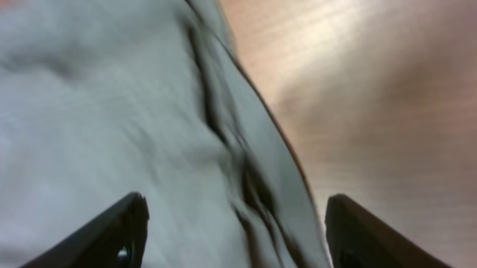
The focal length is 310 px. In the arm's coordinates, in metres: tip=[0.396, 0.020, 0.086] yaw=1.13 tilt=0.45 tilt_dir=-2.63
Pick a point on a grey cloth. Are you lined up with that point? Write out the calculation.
Grey cloth: pixel (98, 103)
Where the gripper would land: (294, 131)
Gap right in the picture ≈ -0.152 m
Gap up in the picture ≈ 0.004 m
Picture right, in the arm's axes = (cos(yaw), sin(yaw)) = (cos(1.13), sin(1.13)) = (0.427, 0.904)
Picture up, in the arm's axes = (-sin(yaw), cos(yaw)) = (-0.904, 0.427)
Move = gap right × picture right + gap up × picture up = -0.152 × (0.427, 0.904) + 0.004 × (-0.904, 0.427) = (-0.069, -0.136) m
Target = tip + move = (0.396, 0.020) + (-0.069, -0.136) = (0.327, -0.116) m
Distance to move = √((-0.069)² + (-0.136)²) = 0.153 m
Lined up (within 0.02 m)? 0.153 ≥ 0.02, so no
